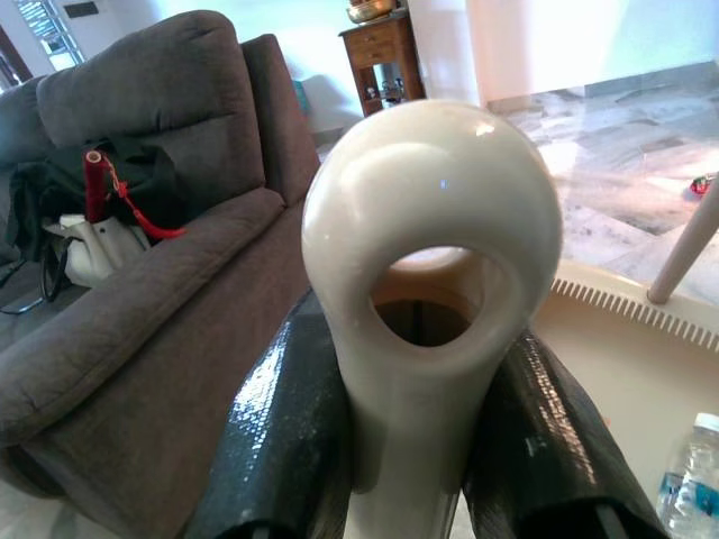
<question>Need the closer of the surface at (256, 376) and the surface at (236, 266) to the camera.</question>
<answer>The surface at (256, 376).</answer>
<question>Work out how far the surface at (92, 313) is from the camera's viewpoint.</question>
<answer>31.8 inches.</answer>
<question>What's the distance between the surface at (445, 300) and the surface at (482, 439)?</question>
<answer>0.8 inches.</answer>
